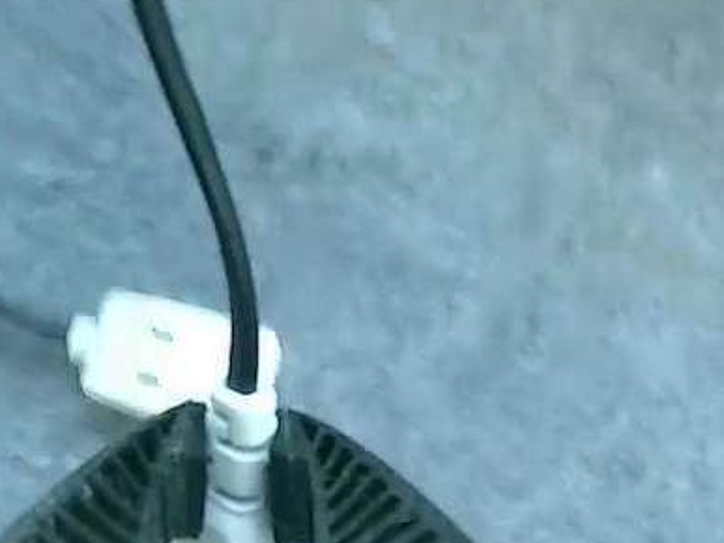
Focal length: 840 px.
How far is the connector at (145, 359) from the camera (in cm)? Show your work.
Actual size ≈ 3.1 cm
Edge pixels: (134, 416), (158, 298)
Size in the image = √((158 - 134)² + (416 - 298)²) = 120 px
Depth = focal length · actual size / size in the image = 840 · 3.1 / 120 = 21.7 cm
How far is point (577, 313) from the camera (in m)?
0.238
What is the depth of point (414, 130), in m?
0.247
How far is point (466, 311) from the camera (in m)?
0.239
